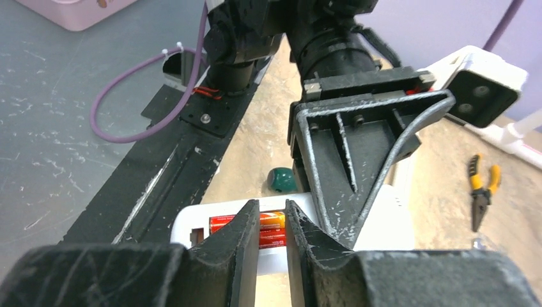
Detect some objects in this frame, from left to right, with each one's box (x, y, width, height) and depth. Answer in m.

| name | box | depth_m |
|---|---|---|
| red battery | [210, 211, 75, 23] | 0.154 |
| red battery | [259, 228, 27, 21] | 0.152 |
| yellow-handled pliers | [468, 154, 33, 78] | 0.461 |

